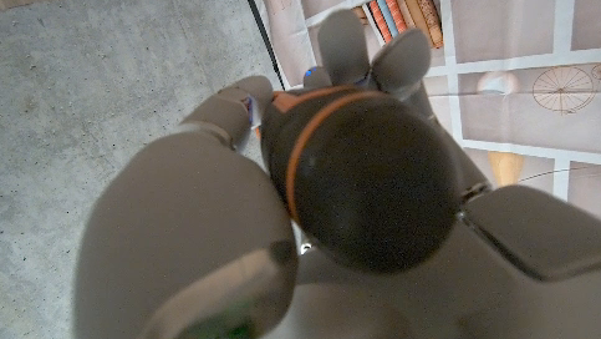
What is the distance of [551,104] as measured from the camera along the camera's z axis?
41.2 centimetres

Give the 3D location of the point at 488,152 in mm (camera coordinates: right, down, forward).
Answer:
(358, -30, 523)

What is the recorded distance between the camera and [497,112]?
18.72 inches

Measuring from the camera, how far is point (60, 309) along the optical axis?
2.517 ft

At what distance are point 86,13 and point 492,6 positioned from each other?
88.7cm

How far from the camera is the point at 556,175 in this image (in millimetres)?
455

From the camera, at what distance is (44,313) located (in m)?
0.747

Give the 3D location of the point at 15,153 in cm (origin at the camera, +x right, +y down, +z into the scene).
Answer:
(-67.1, -3.4, 65.7)

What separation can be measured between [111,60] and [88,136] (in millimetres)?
196

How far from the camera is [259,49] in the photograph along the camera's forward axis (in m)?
1.018

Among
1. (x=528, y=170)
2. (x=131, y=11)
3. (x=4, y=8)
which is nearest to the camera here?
(x=528, y=170)

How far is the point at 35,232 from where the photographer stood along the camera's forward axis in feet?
2.315

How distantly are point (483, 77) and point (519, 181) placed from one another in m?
0.190

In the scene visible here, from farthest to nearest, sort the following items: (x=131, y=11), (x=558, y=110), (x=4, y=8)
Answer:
(x=131, y=11), (x=4, y=8), (x=558, y=110)

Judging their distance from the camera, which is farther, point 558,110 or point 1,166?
point 1,166

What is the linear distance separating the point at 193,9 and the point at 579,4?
0.894 m

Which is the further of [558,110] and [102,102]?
[102,102]

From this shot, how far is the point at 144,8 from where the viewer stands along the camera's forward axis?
77.0 centimetres

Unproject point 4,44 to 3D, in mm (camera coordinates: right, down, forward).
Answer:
(-661, -257, 615)

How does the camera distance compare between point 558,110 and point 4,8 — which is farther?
point 4,8

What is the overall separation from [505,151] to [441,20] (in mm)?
245

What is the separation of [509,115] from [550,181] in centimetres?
12.4

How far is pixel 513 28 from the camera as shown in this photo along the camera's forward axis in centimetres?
40.1
